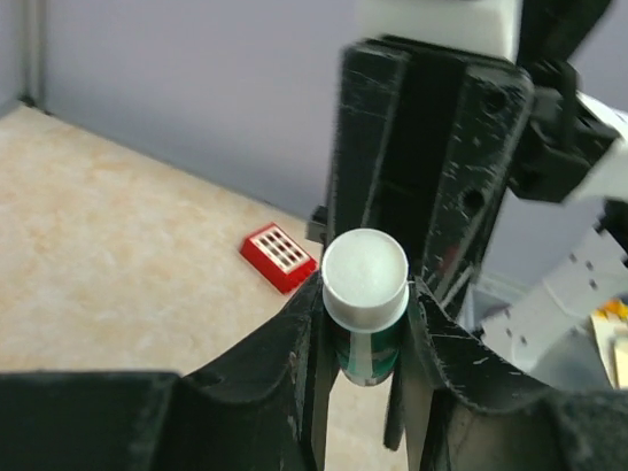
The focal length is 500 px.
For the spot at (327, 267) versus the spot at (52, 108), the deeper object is the spot at (52, 108).
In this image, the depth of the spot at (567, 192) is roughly 27.6 centimetres.
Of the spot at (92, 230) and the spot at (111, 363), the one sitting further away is the spot at (92, 230).
